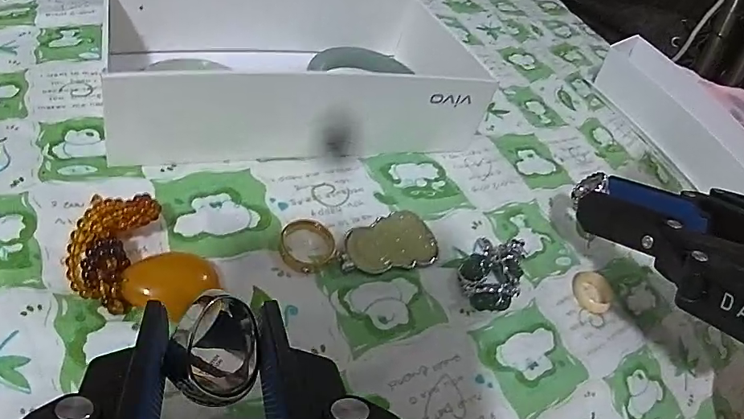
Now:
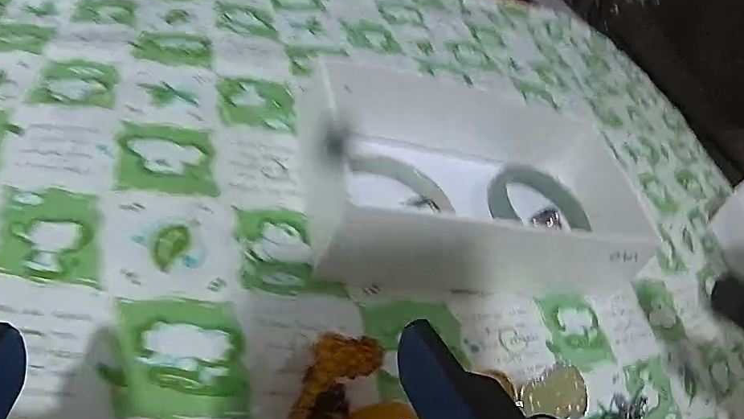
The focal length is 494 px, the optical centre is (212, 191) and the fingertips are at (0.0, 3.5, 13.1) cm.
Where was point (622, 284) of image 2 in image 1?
[475, 138]
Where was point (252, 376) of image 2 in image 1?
[43, 248]
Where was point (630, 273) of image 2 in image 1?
[478, 124]
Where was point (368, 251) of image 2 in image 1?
[144, 124]
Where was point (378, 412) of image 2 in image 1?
[160, 260]
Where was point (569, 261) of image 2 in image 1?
[381, 108]
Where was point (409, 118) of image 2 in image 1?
[217, 25]
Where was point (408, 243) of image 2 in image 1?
[176, 109]
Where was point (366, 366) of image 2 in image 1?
[137, 217]
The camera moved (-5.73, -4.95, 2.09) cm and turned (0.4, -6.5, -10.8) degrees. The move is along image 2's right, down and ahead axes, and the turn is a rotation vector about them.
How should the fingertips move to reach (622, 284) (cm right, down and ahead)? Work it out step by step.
Same point in image 1: (475, 138)
Lens distortion: too large to triangulate
Depth by eye ≈ 19.3 cm
Right of the camera ≈ 21.9 cm
Down from the camera ≈ 5.0 cm
Offset = (right, down, depth) - fingertips = (21.9, 5.0, 19.3) - (0.0, 3.5, 13.1) = (21.9, 1.5, 6.2) cm
If I closed now, would that point be between the fingertips? no
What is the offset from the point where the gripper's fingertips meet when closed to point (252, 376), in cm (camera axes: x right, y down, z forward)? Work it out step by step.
Same point in image 1: (43, 248)
Lens distortion: small
Without the rotation = (43, 248) rotated by (-0.4, 6.5, 10.8) degrees = (95, 223)
Shift in x = 95 - 252 = -157 px
Pixels from centre = 95 - 212 = -117 px
Depth = (focal length · move right - pixels from centre · move ahead) / shift = (494 · (-5.73) - (-117) · 2.09) / (-157) = (-2830.62 - (-244.53)) / (-157) = -2586.09 / (-157) = 16.5 cm
Right of the camera ≈ 1.4 cm
Down from the camera ≈ 6.5 cm
Offset = (right, down, depth) - fingertips = (1.4, 6.5, 16.5) - (0.0, 3.5, 13.1) = (1.4, 3.0, 3.4) cm
If I closed now, would that point be between the fingertips? no
